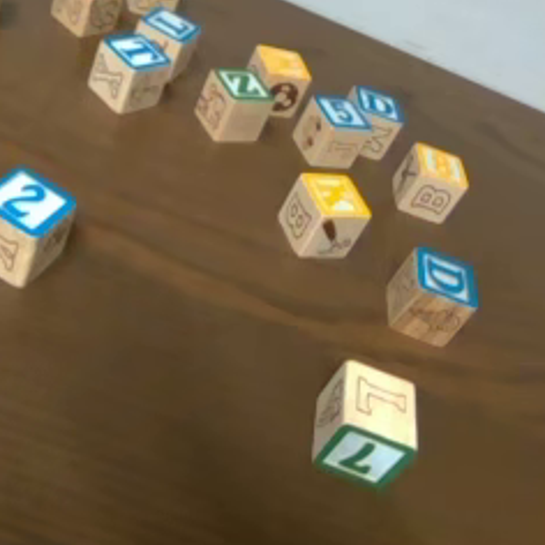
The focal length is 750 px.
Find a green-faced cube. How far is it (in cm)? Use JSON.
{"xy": [366, 439], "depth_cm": 27.1}
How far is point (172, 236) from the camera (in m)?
0.353
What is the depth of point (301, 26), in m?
0.582
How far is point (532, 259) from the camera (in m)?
0.448
